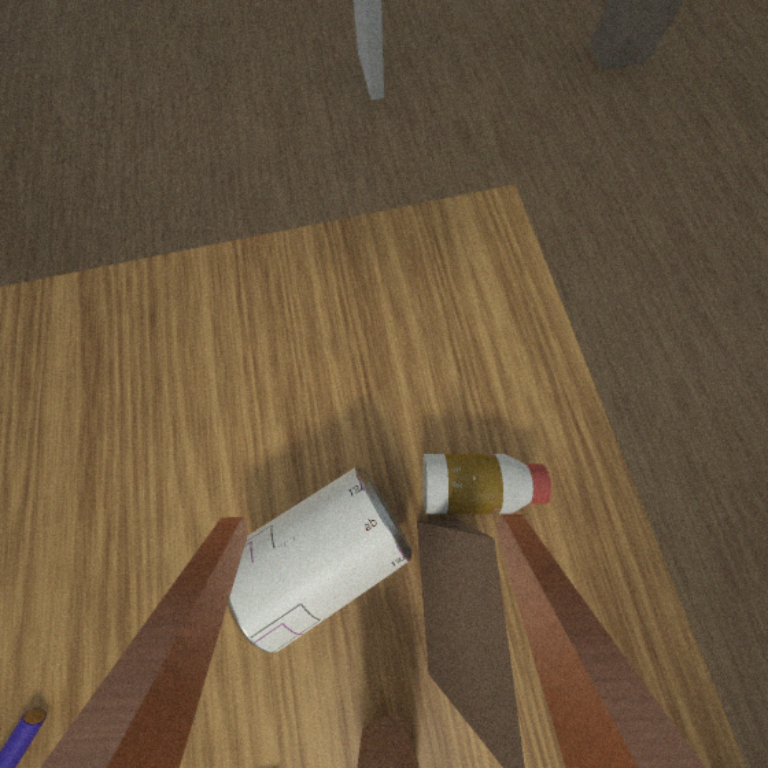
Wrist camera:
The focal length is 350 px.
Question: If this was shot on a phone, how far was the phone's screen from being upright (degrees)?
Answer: roughly 74°

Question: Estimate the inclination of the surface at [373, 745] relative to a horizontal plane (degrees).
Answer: roughly 90°

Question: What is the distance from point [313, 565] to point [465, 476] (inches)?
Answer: roughly 4.6 inches

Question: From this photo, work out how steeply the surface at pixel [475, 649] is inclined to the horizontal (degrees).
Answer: roughly 73°

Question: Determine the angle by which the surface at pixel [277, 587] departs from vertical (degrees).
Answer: roughly 87°

